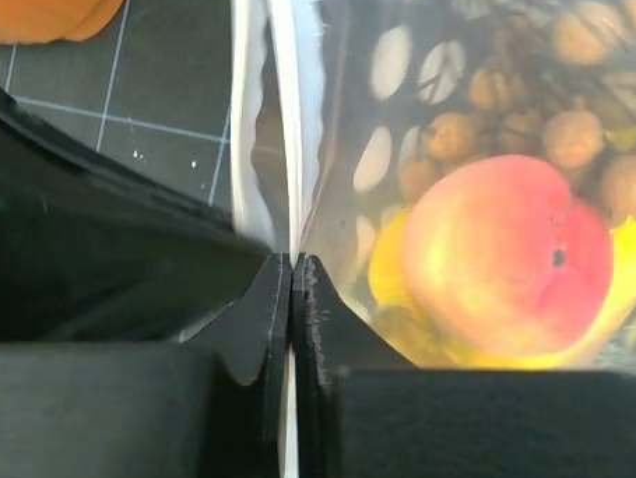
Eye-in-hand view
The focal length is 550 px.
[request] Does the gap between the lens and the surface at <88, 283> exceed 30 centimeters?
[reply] No.
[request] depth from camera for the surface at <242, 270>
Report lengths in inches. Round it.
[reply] 6
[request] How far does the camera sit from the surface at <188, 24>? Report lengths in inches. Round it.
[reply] 15
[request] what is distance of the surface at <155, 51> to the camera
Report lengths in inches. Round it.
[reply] 15
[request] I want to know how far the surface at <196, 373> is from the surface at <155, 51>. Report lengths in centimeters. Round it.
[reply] 40
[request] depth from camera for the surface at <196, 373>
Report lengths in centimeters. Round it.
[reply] 4
